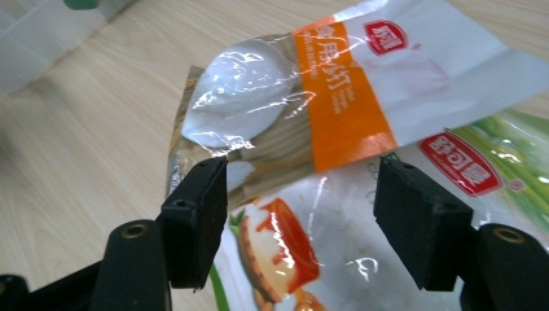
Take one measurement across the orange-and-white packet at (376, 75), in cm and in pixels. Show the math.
Physical size ≈ 19.5 cm
Edge pixels: (175, 145), (492, 35)
Size in pixels = sqrt((492 - 175)^2 + (145 - 35)^2) = 336 px
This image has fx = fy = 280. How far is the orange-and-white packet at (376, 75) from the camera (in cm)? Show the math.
Distance = focal length * physical size / size in pixels = 280 * 19.5 / 336 = 16.2 cm
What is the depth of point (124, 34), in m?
0.30
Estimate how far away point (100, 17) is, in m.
0.31
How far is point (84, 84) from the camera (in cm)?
28.5
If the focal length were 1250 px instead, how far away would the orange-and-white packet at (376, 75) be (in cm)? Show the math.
Distance = focal length * physical size / size in pixels = 1250 * 19.5 / 336 = 72.5 cm
